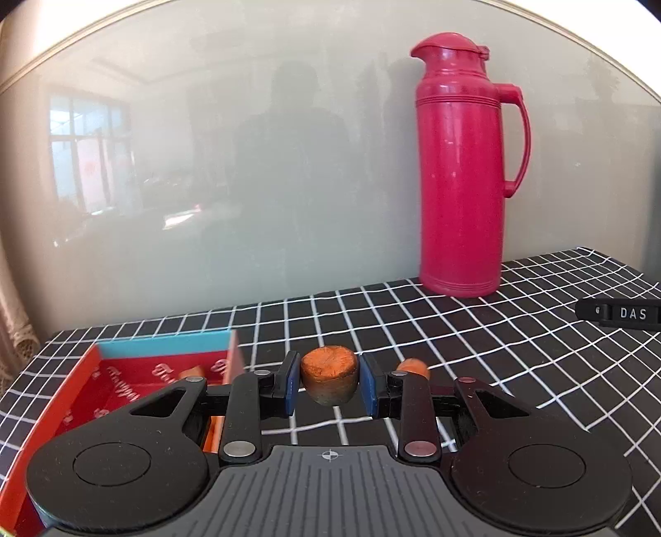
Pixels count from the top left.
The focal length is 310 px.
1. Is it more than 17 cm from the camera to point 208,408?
no
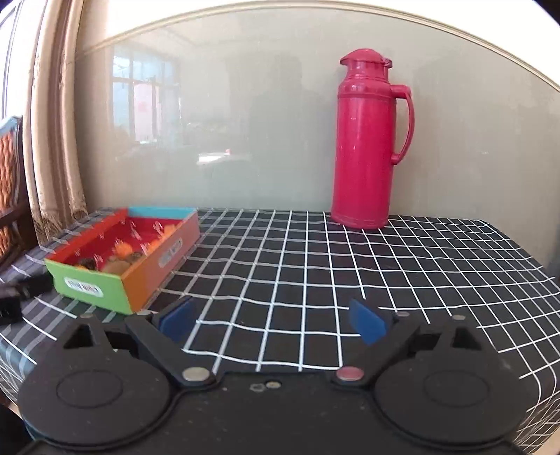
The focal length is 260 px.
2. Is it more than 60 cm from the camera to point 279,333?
no
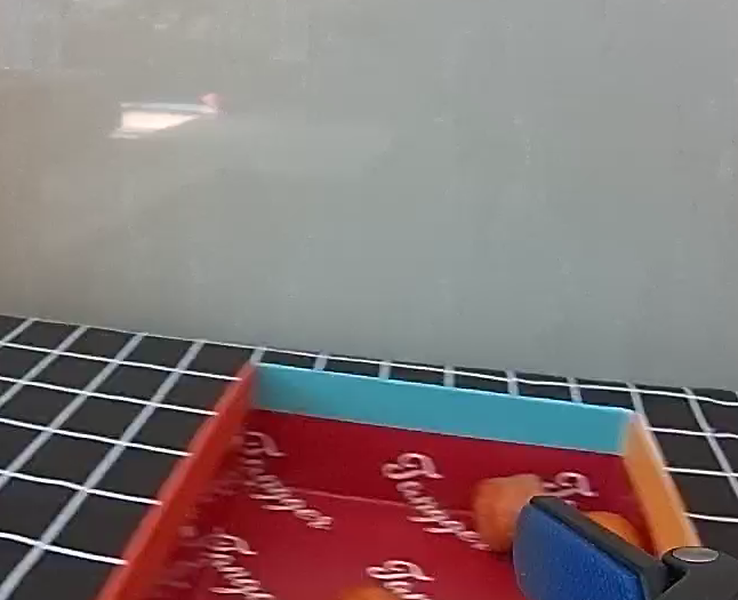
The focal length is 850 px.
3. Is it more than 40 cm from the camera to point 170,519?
no
